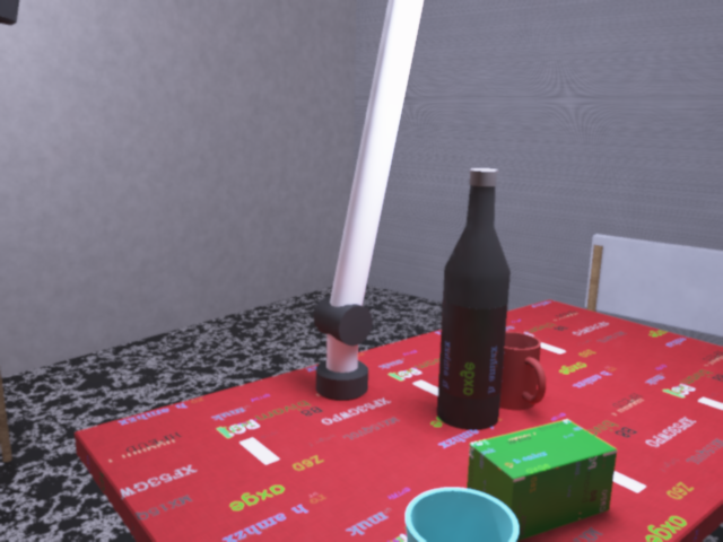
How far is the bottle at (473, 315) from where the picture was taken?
701 millimetres.
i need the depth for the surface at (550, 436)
Close to 594 millimetres.
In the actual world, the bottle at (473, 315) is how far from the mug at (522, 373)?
Roughly 130 millimetres.
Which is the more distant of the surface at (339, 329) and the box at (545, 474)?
Farther: the surface at (339, 329)
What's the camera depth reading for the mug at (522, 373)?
Maybe 776 millimetres.
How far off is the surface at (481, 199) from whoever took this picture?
Roughly 693 millimetres from the viewpoint.
